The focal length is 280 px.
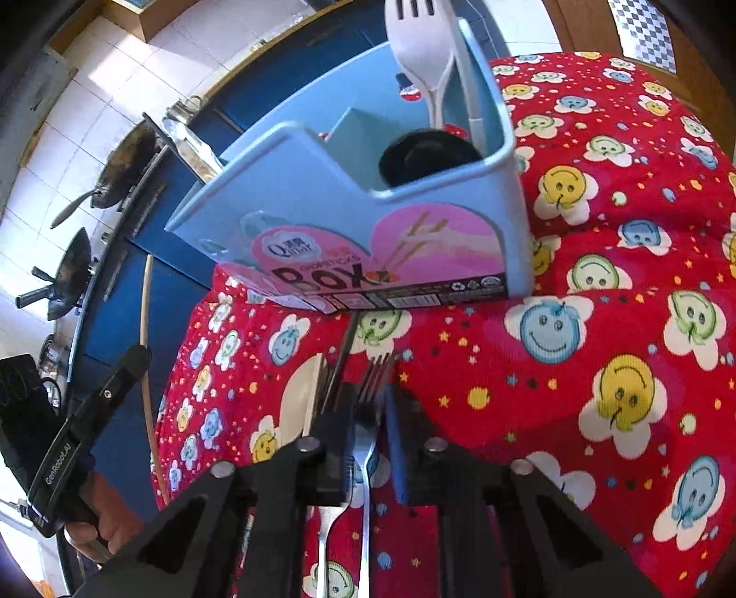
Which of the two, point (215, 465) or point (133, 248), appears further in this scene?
point (133, 248)

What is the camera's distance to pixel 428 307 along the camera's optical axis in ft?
0.464

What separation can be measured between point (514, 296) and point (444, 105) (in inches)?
3.59

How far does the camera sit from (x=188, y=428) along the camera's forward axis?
23.4cm

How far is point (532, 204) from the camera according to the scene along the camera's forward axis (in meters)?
0.128

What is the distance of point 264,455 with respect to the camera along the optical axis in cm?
16.0

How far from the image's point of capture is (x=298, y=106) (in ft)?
0.356

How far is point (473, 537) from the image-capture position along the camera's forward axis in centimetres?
4.5

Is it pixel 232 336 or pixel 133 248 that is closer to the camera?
pixel 232 336

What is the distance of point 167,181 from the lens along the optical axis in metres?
0.478

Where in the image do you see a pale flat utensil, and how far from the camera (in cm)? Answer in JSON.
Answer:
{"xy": [299, 400], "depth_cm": 15.5}

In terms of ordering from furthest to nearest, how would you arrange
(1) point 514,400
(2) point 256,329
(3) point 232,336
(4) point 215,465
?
(3) point 232,336 → (2) point 256,329 → (1) point 514,400 → (4) point 215,465

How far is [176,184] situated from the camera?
1.630 ft

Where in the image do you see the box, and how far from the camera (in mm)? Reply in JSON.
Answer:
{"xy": [349, 183], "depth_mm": 78}

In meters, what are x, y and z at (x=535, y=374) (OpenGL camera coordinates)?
(0.065, -0.022, -0.096)

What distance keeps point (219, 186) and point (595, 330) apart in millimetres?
155

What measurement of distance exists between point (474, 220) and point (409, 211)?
0.070 ft

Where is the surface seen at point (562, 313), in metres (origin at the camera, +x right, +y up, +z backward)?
(0.080, 0.003, -0.096)

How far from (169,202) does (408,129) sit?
2.179ft

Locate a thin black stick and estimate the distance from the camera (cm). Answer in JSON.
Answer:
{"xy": [345, 345], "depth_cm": 15.7}

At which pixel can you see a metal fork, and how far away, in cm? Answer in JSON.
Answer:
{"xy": [375, 373], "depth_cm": 13.7}
